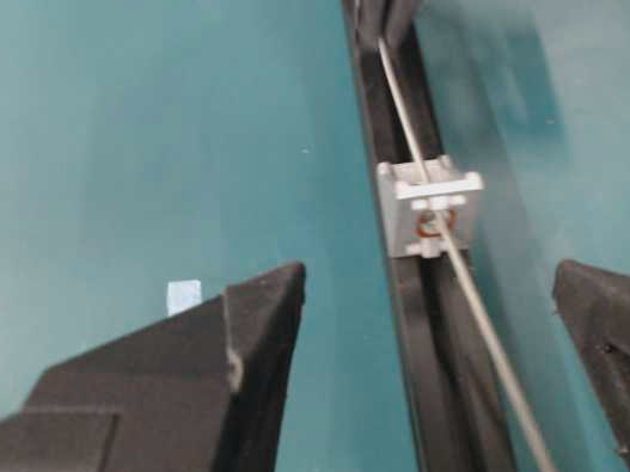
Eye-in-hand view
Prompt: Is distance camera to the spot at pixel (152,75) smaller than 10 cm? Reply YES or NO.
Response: NO

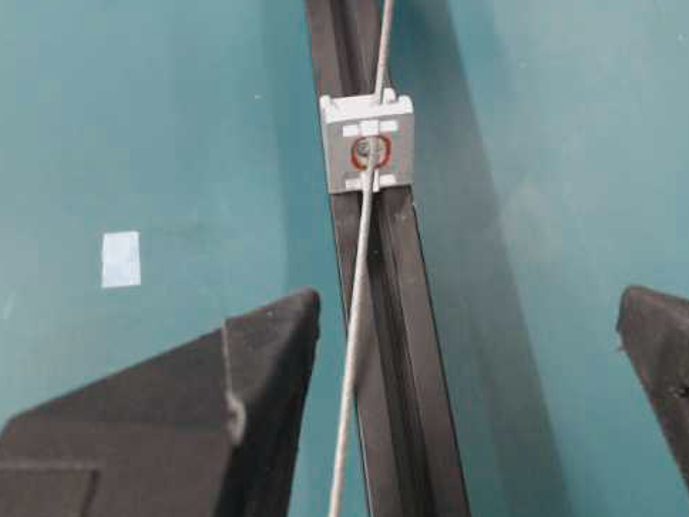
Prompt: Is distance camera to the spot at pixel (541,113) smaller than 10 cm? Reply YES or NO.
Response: NO

